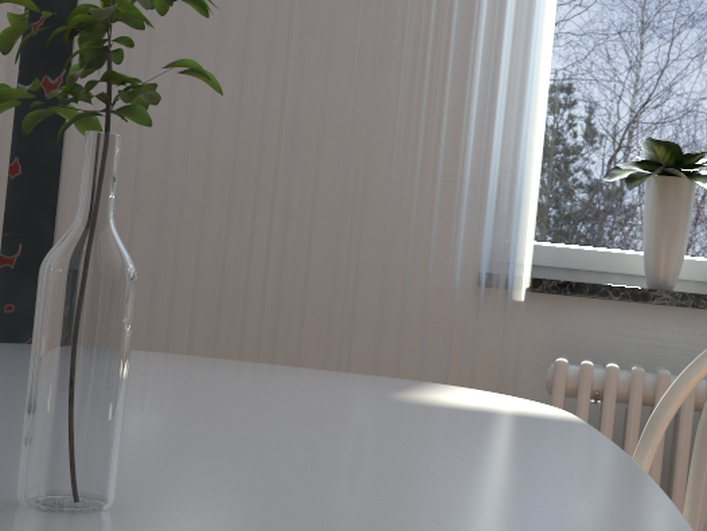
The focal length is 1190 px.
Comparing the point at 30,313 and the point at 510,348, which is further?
the point at 30,313

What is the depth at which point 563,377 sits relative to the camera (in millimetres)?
2263

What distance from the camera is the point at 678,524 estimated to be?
27.1 inches

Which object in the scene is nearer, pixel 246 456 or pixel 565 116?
pixel 246 456

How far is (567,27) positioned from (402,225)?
67 centimetres

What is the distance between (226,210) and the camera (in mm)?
2575

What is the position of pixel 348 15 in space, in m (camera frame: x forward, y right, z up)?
(2.51, -0.01, 0.52)

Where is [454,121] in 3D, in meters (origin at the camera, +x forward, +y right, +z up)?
(2.46, 0.21, 0.30)

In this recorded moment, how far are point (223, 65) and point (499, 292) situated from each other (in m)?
0.75

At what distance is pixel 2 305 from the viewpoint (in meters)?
2.74

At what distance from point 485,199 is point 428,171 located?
13cm

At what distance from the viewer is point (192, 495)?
657mm

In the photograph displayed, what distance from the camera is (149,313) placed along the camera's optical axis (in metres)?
2.58

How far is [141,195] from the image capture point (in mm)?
2585

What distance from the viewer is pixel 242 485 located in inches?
27.4

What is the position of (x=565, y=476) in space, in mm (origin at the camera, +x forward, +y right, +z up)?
(839, 151, -151)

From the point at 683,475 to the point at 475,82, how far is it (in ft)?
2.96

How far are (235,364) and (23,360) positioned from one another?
0.95 feet

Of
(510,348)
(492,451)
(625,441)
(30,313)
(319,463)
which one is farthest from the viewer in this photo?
(30,313)

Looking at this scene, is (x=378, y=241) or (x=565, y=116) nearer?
(x=378, y=241)

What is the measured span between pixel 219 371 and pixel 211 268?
1.16m

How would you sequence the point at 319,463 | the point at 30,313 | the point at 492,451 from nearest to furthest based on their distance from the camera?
the point at 319,463, the point at 492,451, the point at 30,313

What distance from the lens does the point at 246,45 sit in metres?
2.55
